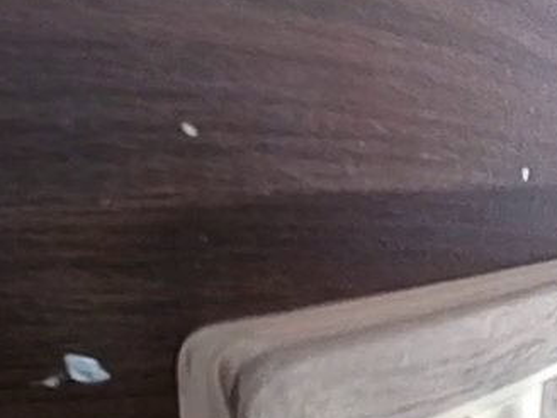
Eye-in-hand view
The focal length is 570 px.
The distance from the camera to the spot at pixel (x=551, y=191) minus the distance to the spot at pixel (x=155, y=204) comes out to 0.074 m.
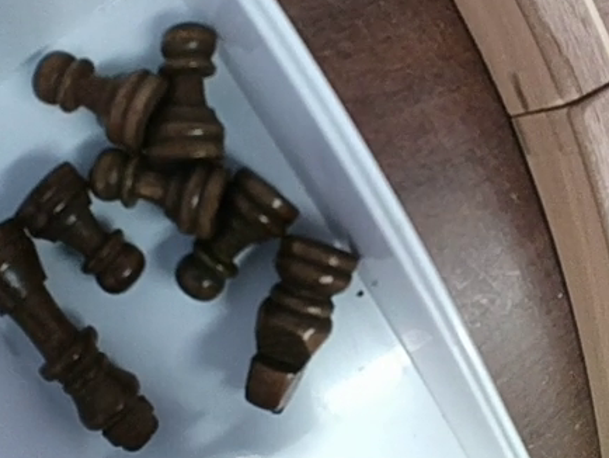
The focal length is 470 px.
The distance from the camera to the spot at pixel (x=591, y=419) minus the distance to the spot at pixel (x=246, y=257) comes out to 0.032 m.
